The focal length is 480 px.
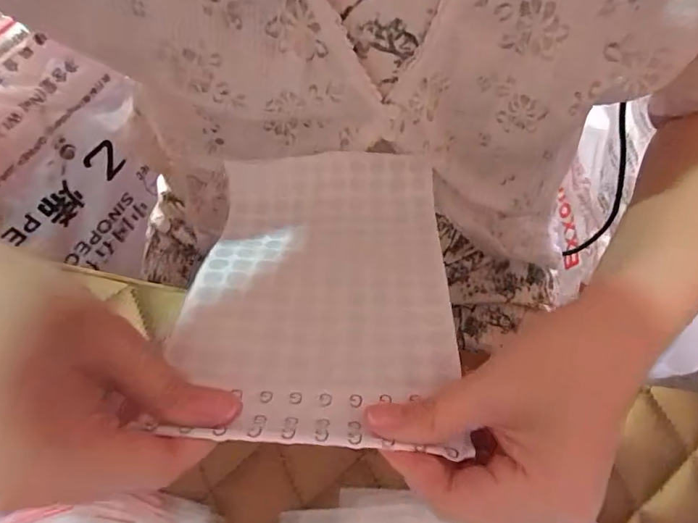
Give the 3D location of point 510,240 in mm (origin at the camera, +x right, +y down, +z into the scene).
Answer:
(135, -18, 391)

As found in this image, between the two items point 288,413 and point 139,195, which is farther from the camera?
point 139,195

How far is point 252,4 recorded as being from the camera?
7.72 inches

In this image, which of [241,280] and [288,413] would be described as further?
[241,280]

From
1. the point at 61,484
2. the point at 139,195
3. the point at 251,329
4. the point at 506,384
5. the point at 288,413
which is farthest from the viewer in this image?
the point at 139,195

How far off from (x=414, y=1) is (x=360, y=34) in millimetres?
27

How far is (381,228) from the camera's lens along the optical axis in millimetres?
280

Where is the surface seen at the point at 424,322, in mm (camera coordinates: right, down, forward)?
(36, 29, 223)

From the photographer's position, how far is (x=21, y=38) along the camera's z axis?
0.477m

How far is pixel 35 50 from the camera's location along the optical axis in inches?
19.27

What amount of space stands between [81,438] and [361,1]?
0.190 metres

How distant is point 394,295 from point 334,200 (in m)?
0.085

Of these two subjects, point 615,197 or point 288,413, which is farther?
point 615,197

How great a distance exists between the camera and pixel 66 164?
56.1 centimetres

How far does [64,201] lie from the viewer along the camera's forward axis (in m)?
0.575

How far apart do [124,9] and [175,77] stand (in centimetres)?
3.8

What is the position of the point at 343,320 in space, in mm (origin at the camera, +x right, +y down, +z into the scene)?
(-2, 28, 225)

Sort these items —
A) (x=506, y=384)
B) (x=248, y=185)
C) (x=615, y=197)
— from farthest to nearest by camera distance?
1. (x=615, y=197)
2. (x=248, y=185)
3. (x=506, y=384)

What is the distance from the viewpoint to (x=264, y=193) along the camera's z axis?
0.298m

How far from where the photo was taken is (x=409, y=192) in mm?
294

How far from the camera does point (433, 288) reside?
0.237 metres

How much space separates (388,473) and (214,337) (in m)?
0.120

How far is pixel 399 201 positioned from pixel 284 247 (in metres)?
0.077
